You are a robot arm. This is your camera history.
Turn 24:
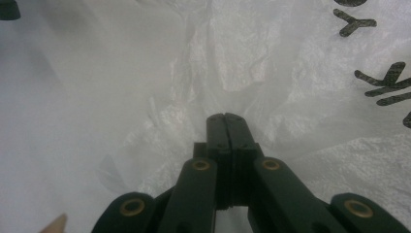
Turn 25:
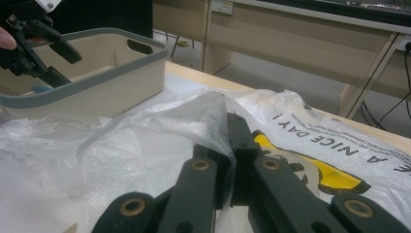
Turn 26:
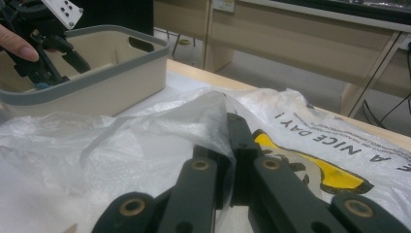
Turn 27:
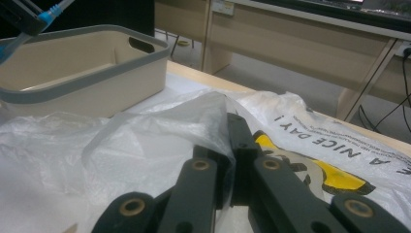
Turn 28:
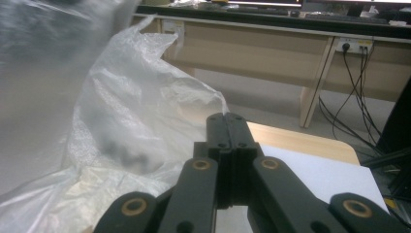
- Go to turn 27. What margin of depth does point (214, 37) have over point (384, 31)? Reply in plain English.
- The offset in depth of point (214, 37) relative to point (384, 31) is 57.1 centimeters.
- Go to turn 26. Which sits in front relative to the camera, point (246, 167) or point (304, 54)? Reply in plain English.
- Looking at point (246, 167) and point (304, 54), what sits nearer the lens is point (246, 167).
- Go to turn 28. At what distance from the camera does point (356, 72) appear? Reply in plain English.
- Looking through the camera, point (356, 72) is about 127.6 centimeters away.
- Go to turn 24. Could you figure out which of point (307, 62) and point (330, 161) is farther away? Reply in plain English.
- Ranking point (307, 62) and point (330, 161) by depth, the farther comes out as point (307, 62).
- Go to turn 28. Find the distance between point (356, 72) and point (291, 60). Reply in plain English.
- The straight-line distance between point (356, 72) and point (291, 60) is 38.4 centimeters.
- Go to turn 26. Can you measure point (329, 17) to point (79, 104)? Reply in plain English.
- The distance separating point (329, 17) and point (79, 104) is roughly 140.0 centimeters.
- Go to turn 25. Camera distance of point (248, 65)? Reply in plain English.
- The distance from the camera to point (248, 65) is 233.5 centimeters.
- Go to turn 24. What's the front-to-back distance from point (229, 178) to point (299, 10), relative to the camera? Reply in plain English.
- Taking point (229, 178) as the reference, point (299, 10) is farther away by 6.5 centimeters.
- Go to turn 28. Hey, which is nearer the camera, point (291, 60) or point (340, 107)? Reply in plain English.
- Between point (291, 60) and point (340, 107), the one more in the foreground is point (291, 60).
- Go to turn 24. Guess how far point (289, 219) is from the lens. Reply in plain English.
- Seen from the camera, point (289, 219) lies at a depth of 4.8 centimeters.
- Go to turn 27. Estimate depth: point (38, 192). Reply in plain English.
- Point (38, 192) lies at roughly 22.9 centimeters from the camera.
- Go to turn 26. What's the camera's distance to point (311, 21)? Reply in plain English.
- Point (311, 21) sits 131.9 centimeters from the camera.
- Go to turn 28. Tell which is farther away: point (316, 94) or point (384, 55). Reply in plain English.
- Comparing point (384, 55) and point (316, 94), the more distant object is point (316, 94).
